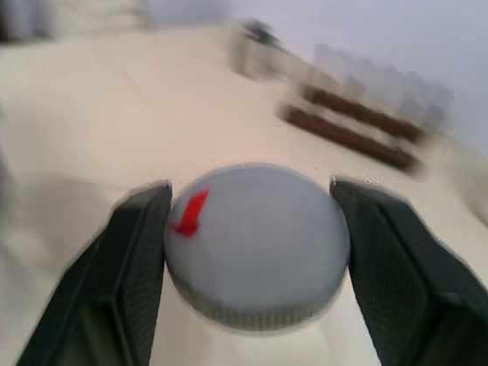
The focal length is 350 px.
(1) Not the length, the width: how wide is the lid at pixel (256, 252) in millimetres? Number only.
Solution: 46
